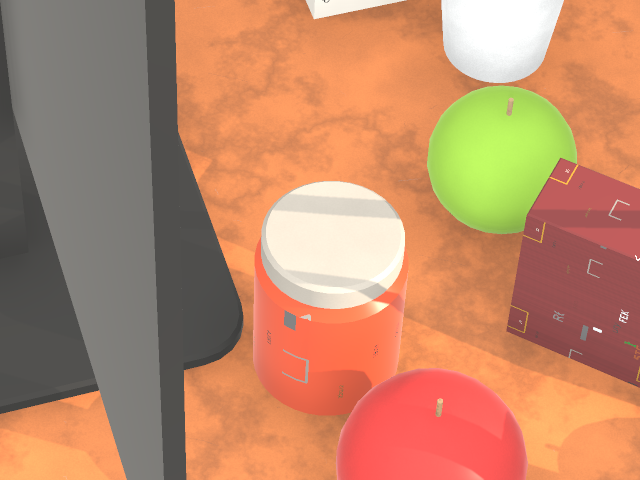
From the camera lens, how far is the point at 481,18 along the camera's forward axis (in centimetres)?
110.0

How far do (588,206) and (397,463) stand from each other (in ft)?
0.506

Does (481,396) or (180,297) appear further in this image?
(481,396)

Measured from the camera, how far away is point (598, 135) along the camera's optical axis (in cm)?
112.2

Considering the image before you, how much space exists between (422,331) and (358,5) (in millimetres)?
215

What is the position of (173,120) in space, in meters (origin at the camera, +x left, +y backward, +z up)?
(0.041, -0.604, 0.033)

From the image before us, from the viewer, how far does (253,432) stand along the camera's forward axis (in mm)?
1001

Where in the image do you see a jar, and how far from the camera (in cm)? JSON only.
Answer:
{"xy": [328, 296], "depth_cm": 93.3}

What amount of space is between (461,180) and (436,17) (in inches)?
6.37

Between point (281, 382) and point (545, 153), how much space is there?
0.556 feet

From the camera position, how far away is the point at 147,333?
0.705 m

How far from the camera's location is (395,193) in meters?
1.093

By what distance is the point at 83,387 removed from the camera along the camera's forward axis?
3.294 ft

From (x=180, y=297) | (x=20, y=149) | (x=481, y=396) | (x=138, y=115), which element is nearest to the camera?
(x=138, y=115)

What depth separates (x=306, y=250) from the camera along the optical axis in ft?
3.095

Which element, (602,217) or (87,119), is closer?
(87,119)

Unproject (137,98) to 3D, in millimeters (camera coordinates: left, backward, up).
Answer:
(52, -614, 40)

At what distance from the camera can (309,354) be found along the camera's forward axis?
96.4 cm
